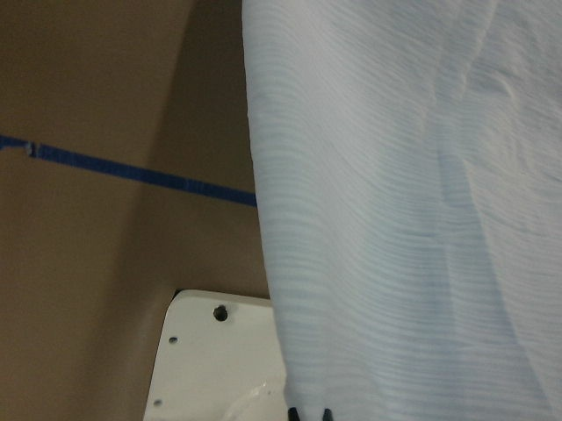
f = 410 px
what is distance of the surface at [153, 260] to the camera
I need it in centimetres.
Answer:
30 cm
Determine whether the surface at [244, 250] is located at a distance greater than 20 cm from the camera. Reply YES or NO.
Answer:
YES
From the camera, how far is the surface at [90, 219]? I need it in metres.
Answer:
0.29 m
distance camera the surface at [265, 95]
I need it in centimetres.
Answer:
19 cm
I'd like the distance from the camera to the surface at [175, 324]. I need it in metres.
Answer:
0.31 m
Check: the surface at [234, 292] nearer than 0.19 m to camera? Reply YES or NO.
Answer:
NO
